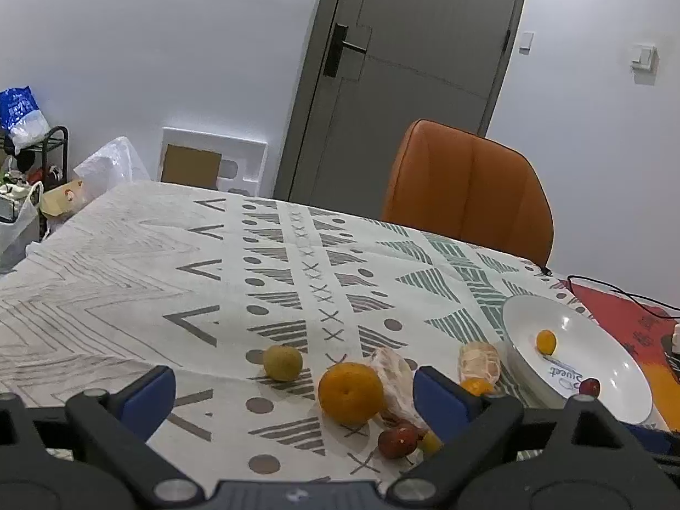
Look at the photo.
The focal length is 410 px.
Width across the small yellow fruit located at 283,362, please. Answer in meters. 0.027 m.
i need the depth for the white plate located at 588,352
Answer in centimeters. 38.5 cm.
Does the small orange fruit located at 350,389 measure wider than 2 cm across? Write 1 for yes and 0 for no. 1
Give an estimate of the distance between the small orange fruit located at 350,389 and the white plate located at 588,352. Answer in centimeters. 33.9 cm.
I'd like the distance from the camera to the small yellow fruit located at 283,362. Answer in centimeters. 27.6 cm.
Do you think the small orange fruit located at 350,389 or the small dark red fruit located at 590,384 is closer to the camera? The small orange fruit.
